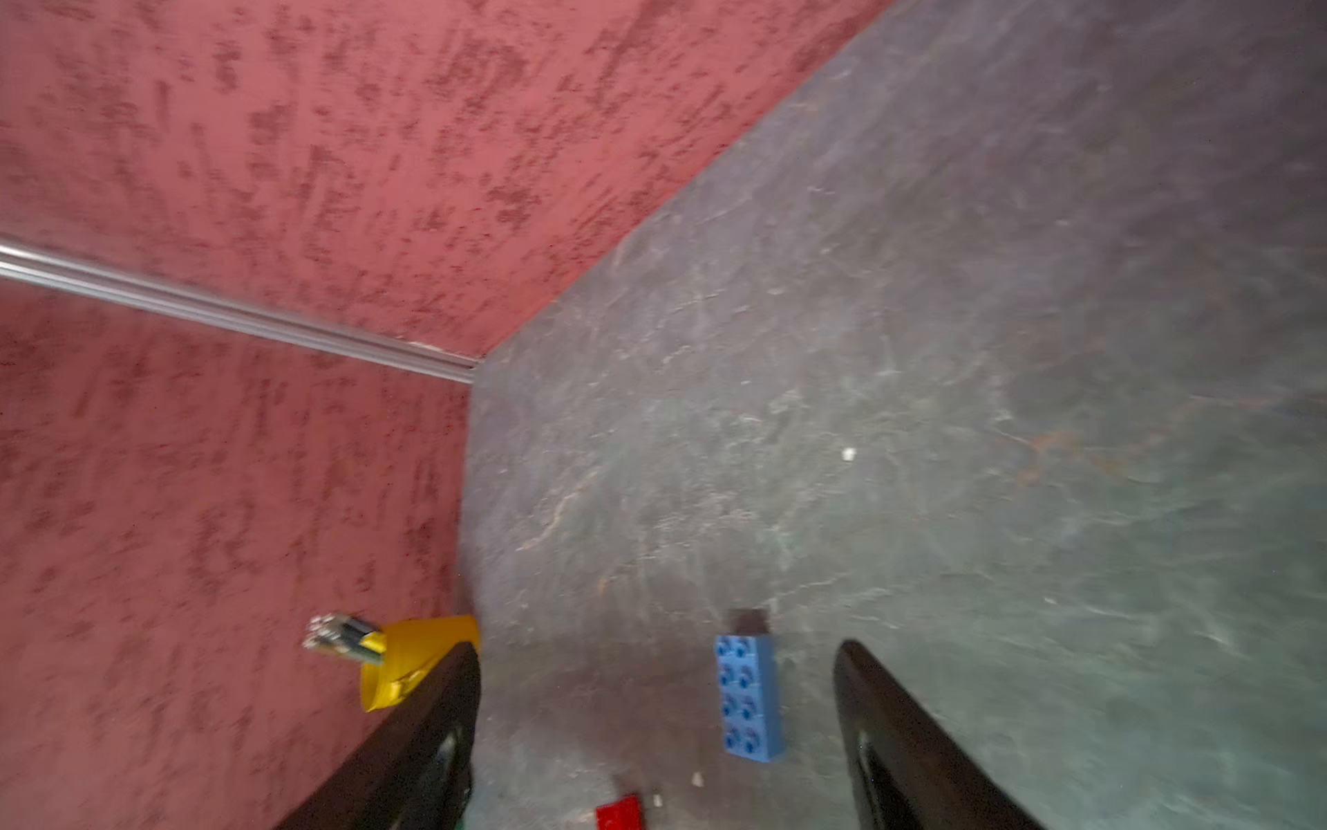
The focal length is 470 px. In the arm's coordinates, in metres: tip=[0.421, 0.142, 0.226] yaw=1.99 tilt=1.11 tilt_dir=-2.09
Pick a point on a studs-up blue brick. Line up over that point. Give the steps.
Studs-up blue brick: at (748, 696)
Where the gripper would land: (994, 624)
Offset right in the image ≈ -0.134 m
Offset up in the image ≈ -0.044 m
Image right, in the arm's axes = (cos(yaw), sin(yaw)) = (cos(1.99), sin(1.99)) = (-0.407, 0.913)
Image up, in the arm's axes = (-sin(yaw), cos(yaw)) = (-0.913, -0.407)
Move = offset right · image right + offset up · image up = -0.134 · (-0.407, 0.913) + (-0.044) · (-0.913, -0.407) = (0.095, -0.104) m
New position = tip + move = (0.421, 0.142) + (0.095, -0.104) = (0.516, 0.038) m
Length of the move = √(0.095² + (-0.104)²) = 0.141 m
Lined up before the move (within 0.02 m)? 0.141 ≥ 0.02, so no
